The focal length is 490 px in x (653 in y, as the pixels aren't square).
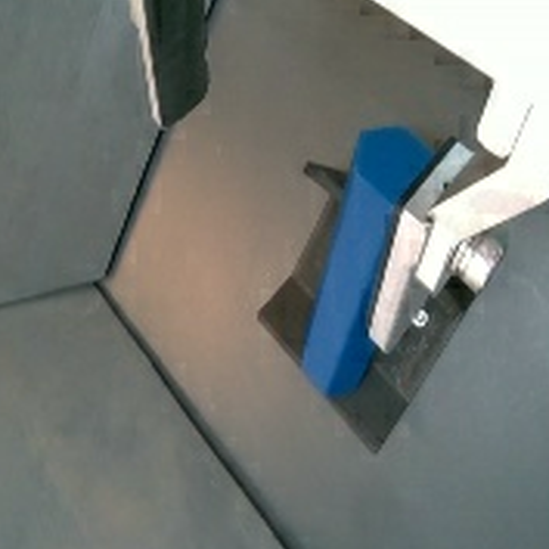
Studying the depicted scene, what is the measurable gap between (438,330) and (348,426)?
95 mm

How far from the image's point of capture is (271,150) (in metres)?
0.414

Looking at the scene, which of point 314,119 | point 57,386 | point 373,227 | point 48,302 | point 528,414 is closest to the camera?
point 373,227

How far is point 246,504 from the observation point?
430mm

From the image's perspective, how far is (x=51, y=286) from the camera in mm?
499

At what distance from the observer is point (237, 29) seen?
422 millimetres

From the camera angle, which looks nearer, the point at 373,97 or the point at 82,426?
the point at 373,97

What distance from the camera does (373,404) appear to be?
1.188 ft

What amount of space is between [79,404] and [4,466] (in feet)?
0.253

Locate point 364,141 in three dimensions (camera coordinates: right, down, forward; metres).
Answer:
(0.047, -0.053, 0.260)

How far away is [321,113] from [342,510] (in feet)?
0.804

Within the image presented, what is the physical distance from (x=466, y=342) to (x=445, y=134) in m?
0.112

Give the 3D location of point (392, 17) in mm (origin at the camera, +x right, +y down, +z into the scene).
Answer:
(87, -143, 364)

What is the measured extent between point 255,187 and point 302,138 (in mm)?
53

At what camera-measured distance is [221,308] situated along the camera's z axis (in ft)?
1.463

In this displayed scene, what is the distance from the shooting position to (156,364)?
48.7cm

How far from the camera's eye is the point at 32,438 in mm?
445

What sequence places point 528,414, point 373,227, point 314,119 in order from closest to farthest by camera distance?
point 373,227 → point 528,414 → point 314,119

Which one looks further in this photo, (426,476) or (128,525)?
(128,525)

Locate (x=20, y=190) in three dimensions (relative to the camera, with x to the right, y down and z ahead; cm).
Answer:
(-24.7, -6.1, 45.9)

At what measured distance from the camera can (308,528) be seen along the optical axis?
416 mm

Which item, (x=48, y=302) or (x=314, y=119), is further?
(x=48, y=302)

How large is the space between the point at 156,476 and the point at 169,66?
1.146ft
